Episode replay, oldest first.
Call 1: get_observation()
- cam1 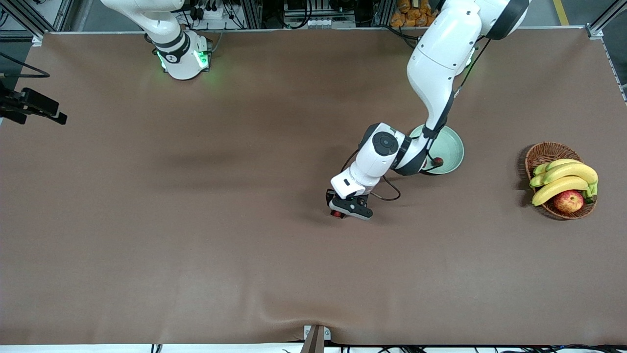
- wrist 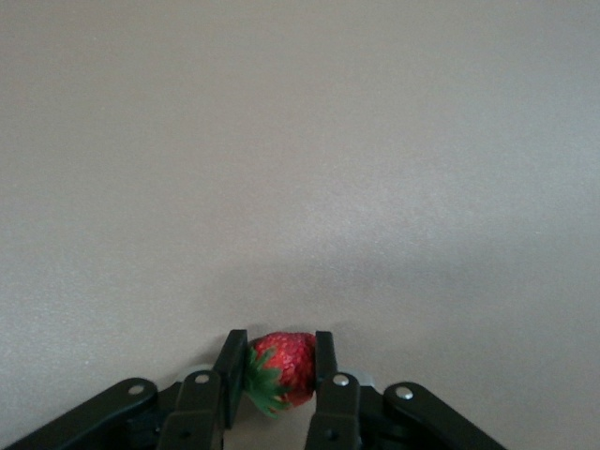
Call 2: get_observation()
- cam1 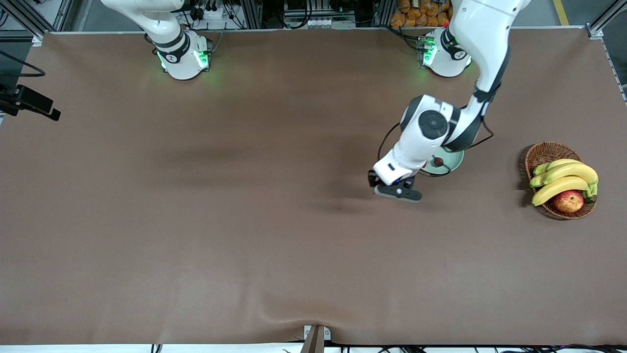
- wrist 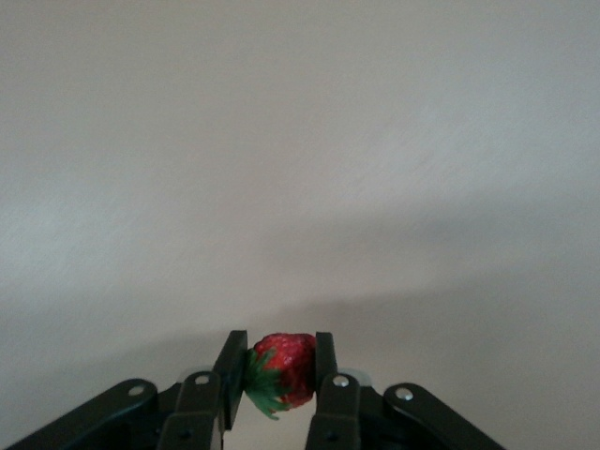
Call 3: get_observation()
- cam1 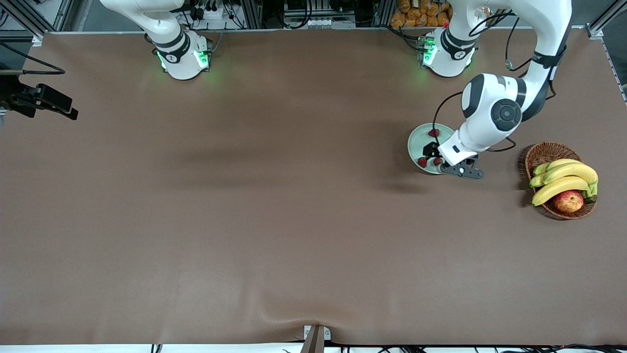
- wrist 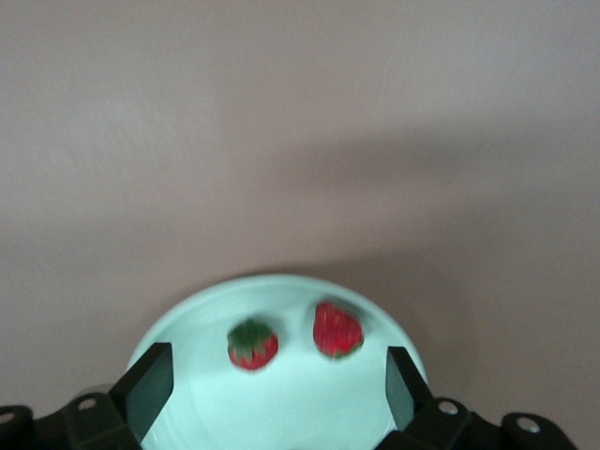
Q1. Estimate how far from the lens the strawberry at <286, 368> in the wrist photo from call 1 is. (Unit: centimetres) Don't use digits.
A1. thirteen centimetres

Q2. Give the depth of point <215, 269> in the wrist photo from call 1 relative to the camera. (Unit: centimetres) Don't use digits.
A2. seventeen centimetres

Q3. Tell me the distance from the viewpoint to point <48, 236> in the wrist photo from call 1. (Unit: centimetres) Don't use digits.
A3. sixteen centimetres

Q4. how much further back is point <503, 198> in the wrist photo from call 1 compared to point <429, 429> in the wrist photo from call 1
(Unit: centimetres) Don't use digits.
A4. twelve centimetres

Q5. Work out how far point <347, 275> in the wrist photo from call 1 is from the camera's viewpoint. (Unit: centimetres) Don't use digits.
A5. eighteen centimetres

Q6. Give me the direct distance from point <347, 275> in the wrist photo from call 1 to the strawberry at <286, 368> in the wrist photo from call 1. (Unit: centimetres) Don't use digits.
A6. six centimetres

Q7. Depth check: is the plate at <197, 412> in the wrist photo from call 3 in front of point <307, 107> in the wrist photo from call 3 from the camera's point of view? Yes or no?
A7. no

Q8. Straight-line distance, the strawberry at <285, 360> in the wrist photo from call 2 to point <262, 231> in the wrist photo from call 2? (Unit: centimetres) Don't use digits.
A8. eleven centimetres

